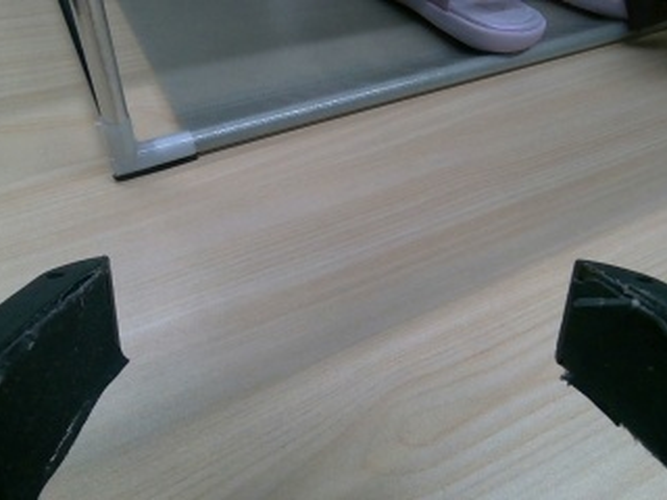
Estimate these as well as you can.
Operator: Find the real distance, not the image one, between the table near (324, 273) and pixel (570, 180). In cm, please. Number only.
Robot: 13.4
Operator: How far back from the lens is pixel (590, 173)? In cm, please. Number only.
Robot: 23.0
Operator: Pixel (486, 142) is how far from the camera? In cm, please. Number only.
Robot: 23.5
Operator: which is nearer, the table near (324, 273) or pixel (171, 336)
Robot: pixel (171, 336)
